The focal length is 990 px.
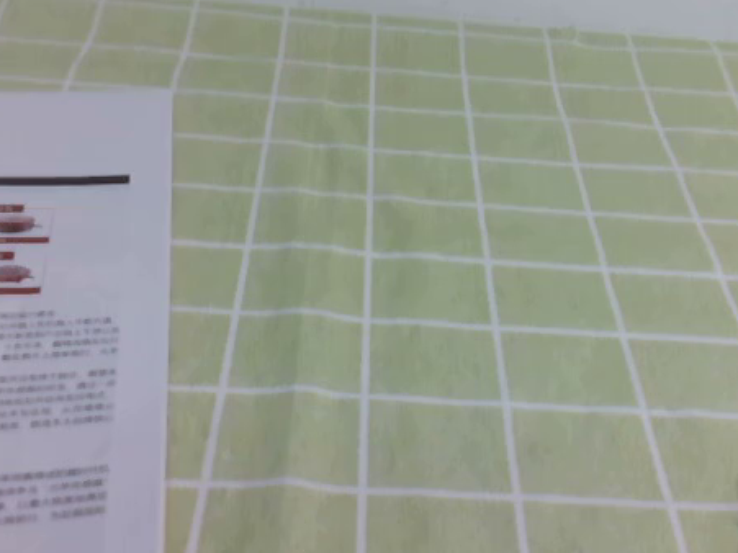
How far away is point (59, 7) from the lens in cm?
53.6

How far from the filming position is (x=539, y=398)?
0.339 m

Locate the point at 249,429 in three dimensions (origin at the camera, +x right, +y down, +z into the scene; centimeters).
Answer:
(-3.8, 4.9, 31.9)

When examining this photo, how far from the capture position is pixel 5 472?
0.299 metres

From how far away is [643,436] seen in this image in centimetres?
32.9

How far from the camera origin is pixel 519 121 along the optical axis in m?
0.487

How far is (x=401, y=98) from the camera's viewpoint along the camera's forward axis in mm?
495

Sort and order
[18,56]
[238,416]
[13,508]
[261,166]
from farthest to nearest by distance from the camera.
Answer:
[18,56], [261,166], [238,416], [13,508]

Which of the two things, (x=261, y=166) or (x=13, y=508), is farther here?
(x=261, y=166)

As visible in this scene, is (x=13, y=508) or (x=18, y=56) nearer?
(x=13, y=508)

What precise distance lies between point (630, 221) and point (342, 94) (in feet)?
0.517

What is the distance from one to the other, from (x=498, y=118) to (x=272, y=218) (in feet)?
0.456

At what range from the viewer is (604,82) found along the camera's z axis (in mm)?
523

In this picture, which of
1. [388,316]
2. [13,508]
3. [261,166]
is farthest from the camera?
[261,166]

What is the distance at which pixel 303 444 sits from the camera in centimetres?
31.6

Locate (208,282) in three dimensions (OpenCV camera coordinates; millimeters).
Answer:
(-60, 2, 375)

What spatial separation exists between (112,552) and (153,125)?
229mm

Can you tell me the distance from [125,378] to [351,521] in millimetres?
93

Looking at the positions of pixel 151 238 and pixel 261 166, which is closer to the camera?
pixel 151 238

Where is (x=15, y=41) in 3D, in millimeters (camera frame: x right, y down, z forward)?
(-173, -115, 504)

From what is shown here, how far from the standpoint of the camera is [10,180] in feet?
1.356

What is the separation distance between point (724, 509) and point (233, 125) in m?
0.274

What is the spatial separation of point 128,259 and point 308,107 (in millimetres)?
140
